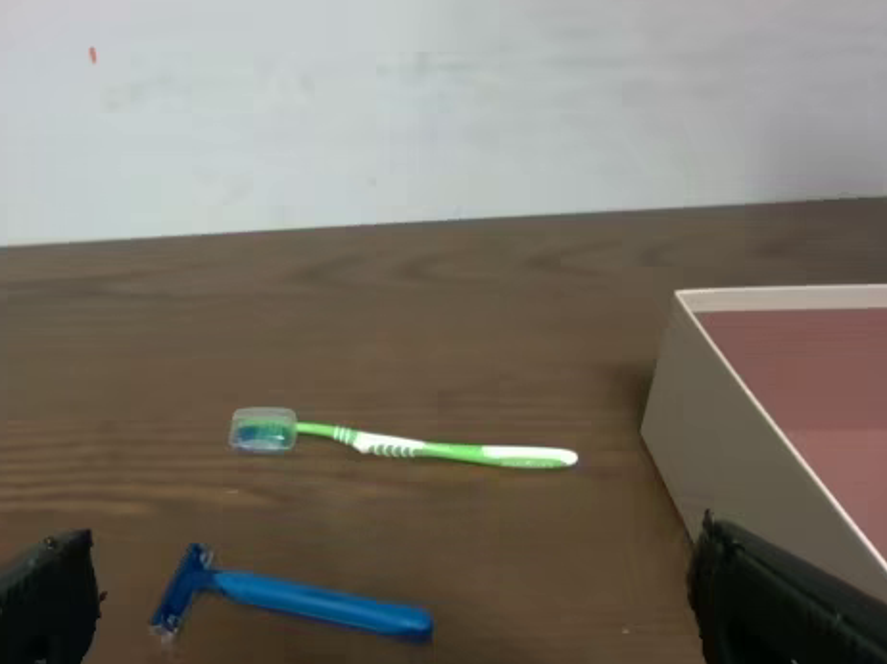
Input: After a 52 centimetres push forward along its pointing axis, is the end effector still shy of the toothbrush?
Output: No
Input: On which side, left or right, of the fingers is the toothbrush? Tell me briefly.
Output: Left, no doubt.
